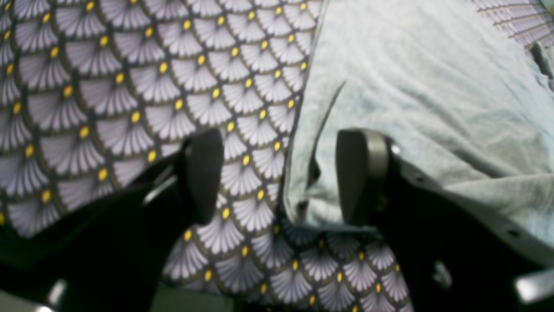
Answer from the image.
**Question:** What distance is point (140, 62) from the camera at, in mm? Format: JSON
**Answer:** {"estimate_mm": 163}

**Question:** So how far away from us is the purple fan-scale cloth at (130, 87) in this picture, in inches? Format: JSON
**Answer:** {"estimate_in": 6.2}

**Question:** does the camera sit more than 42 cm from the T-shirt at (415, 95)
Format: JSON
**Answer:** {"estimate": false}

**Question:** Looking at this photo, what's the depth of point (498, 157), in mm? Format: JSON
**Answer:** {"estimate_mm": 286}

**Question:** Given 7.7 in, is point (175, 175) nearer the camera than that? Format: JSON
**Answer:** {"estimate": true}

